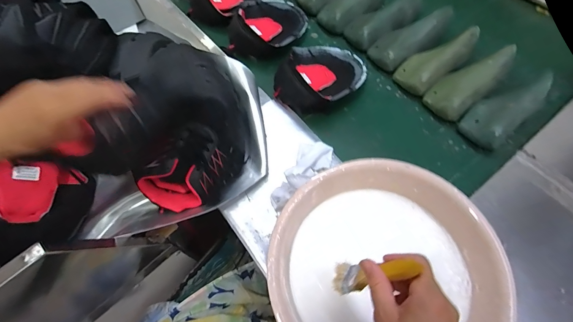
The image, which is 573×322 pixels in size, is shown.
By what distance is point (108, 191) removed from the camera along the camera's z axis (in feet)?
1.833

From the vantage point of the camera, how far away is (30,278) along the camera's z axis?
49.3 centimetres

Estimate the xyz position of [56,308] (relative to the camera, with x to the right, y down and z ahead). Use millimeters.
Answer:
(-378, 243, 486)

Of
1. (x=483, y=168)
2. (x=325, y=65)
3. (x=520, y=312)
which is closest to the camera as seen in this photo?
(x=520, y=312)

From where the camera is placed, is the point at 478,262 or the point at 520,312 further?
the point at 520,312

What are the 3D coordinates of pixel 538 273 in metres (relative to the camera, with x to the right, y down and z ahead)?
(0.419, 0.187, 0.491)

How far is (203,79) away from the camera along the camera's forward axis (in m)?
0.537

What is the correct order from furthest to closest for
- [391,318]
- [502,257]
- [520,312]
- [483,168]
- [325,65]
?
1. [325,65]
2. [483,168]
3. [520,312]
4. [502,257]
5. [391,318]

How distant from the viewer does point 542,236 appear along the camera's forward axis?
0.514 m

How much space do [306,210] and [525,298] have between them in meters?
0.389

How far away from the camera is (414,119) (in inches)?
27.28

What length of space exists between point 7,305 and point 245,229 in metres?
0.391

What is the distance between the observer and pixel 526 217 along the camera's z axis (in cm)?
54.1

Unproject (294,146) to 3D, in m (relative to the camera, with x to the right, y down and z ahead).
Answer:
(0.017, -0.032, 0.638)

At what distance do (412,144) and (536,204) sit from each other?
0.795 ft

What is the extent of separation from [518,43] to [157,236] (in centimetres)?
97.1

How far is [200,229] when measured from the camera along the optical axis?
2.359 feet

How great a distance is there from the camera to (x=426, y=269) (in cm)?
28.3

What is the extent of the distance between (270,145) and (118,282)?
0.380m

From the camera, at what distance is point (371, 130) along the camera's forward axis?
0.676 meters

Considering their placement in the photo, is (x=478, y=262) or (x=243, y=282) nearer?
(x=478, y=262)

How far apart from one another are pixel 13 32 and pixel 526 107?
922 millimetres

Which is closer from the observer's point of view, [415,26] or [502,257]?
[502,257]
